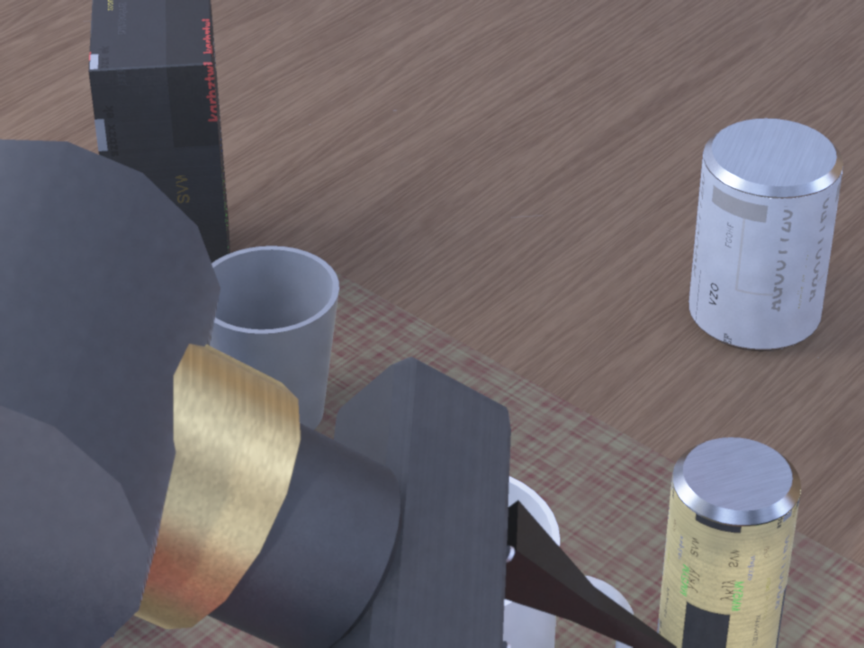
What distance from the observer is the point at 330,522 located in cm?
54.8

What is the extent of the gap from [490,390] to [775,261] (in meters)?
0.167

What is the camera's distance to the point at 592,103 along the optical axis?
1.312m

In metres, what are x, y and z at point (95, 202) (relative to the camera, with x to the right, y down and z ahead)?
(-0.090, -0.032, 0.535)

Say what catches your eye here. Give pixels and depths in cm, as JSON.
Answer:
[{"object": "cup", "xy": [279, 302], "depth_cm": 105.7}]

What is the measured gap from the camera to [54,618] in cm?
50.9

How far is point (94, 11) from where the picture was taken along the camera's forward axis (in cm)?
107.1

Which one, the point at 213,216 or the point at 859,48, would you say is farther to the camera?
the point at 859,48

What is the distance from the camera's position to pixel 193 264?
55.4 centimetres

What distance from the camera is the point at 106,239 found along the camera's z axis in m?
0.526

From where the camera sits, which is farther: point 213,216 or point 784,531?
point 213,216

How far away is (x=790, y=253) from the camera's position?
3.487 feet

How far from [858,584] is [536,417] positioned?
0.638 feet

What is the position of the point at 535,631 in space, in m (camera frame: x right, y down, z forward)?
(0.043, 0.128, 0.835)

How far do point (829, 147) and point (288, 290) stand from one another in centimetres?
29.8

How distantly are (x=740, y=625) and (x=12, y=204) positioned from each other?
0.432 metres

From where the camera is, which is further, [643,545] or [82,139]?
[82,139]

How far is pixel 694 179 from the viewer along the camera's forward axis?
1242mm
